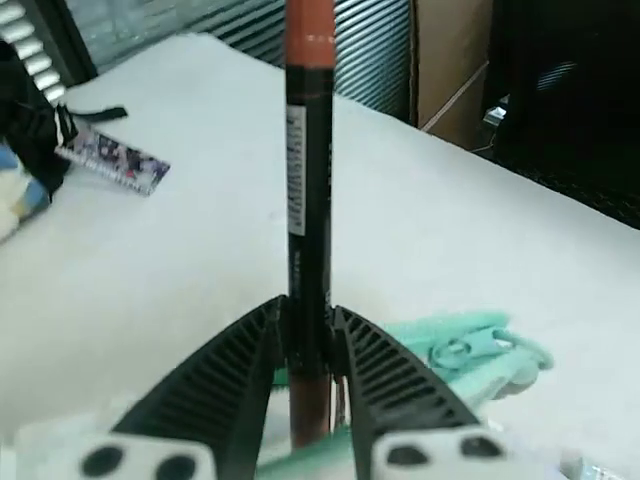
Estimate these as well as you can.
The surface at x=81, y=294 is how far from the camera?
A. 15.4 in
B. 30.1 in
A
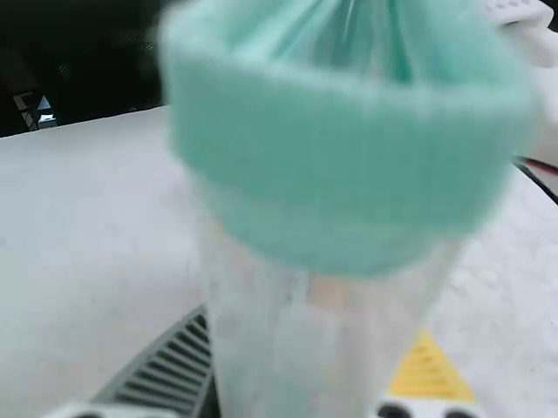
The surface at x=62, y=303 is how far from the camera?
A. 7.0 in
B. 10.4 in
B
